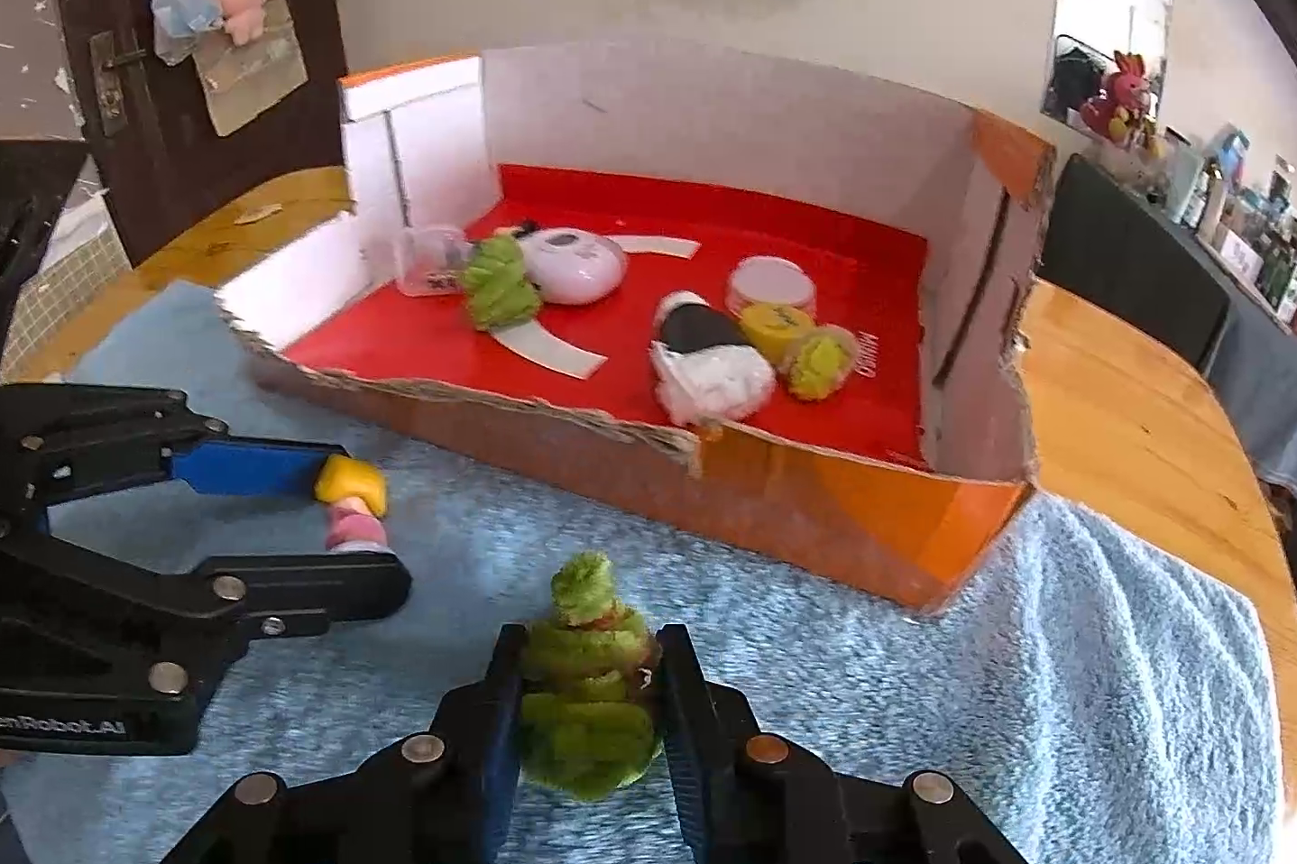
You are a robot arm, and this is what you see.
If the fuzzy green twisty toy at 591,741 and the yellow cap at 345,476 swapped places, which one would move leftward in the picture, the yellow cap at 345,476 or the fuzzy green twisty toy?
the fuzzy green twisty toy
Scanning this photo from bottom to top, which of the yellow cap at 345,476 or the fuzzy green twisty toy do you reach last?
the yellow cap
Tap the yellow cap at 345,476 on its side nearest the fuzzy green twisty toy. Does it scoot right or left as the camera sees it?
left
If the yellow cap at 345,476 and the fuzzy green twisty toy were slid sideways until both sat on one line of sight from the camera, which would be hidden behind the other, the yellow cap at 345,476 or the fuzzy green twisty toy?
the yellow cap
